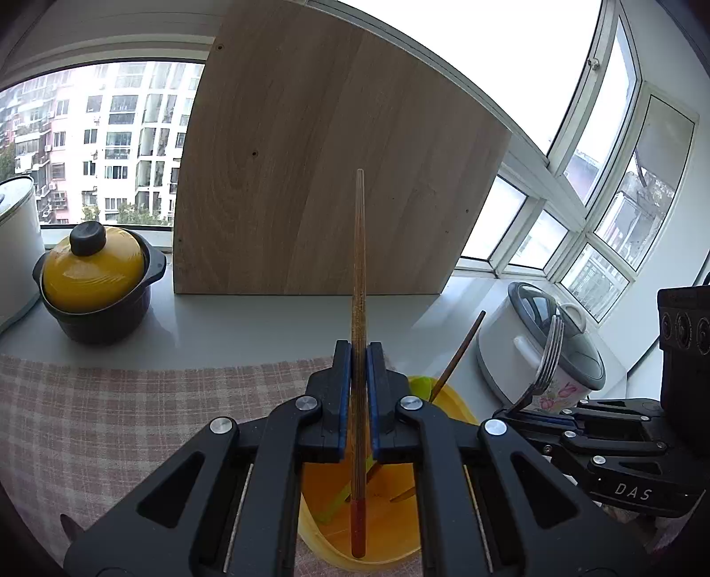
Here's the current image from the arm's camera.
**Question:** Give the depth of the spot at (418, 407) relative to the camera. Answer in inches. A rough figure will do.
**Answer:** 3 in

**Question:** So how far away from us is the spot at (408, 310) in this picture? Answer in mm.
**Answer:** 528 mm

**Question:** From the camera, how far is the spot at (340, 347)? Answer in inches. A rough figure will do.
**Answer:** 4 in

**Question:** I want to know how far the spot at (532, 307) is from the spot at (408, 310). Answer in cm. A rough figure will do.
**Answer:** 25 cm

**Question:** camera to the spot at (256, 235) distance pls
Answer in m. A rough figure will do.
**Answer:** 0.35 m

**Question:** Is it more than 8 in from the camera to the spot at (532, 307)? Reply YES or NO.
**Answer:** YES

